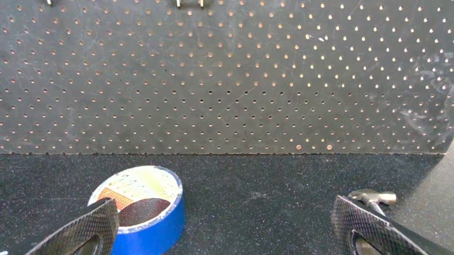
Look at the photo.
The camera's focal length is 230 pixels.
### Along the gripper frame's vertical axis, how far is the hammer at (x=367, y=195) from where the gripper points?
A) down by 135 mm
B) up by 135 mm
A

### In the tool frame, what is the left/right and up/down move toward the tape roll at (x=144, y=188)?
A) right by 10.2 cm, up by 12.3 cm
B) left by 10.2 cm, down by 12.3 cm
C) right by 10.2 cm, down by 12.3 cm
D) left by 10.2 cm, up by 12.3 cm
B

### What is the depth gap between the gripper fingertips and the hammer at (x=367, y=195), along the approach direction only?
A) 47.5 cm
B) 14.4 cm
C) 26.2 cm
B

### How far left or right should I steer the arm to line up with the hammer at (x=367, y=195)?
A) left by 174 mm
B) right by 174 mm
B

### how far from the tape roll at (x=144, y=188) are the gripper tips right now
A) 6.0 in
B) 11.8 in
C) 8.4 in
C

